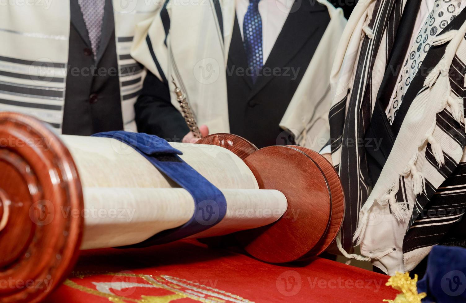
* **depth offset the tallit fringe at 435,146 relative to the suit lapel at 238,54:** -57 cm
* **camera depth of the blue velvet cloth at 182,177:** 127 cm
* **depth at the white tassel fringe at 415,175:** 146 cm
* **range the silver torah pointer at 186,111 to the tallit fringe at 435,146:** 74 cm
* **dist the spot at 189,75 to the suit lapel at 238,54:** 17 cm
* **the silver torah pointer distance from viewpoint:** 189 cm
